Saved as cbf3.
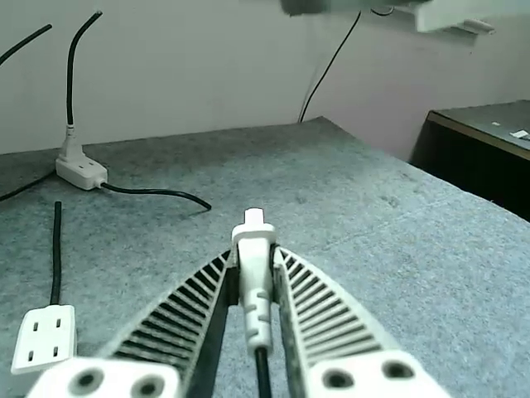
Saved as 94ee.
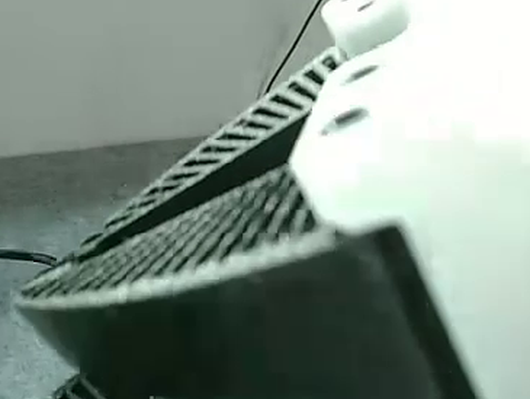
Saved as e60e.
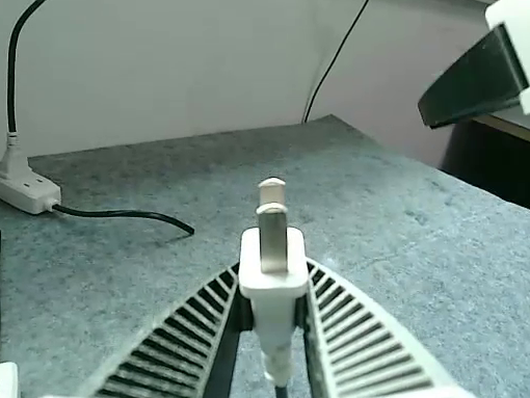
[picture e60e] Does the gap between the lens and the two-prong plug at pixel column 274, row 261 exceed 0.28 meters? No
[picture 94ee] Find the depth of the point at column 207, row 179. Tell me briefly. Around 0.115 meters.
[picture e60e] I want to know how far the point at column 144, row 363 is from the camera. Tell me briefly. Looks like 0.091 meters.
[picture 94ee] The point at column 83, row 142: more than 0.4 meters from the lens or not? Yes
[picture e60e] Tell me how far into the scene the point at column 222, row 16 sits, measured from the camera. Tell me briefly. It's about 0.580 meters away.
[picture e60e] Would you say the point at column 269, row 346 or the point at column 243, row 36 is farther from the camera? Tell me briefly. The point at column 243, row 36.
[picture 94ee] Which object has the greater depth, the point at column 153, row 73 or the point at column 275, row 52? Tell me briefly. The point at column 275, row 52 sits farther back.
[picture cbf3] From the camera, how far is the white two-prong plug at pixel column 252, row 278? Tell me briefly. 0.124 meters, roughly.
